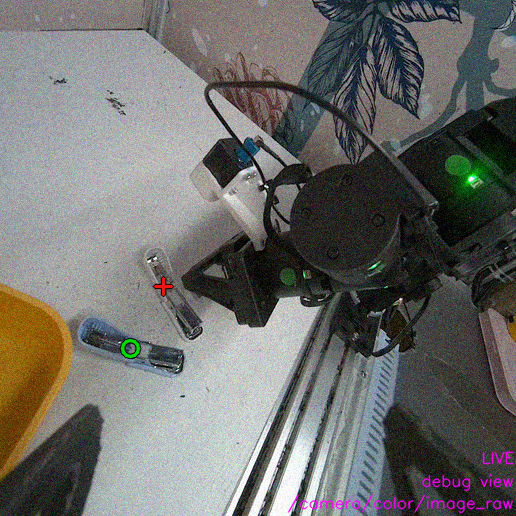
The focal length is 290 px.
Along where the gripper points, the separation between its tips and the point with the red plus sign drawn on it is ten inches.
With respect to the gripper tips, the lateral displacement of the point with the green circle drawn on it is four inches to the left.
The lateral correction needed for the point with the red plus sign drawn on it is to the left.
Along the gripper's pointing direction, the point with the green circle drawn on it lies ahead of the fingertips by six inches.
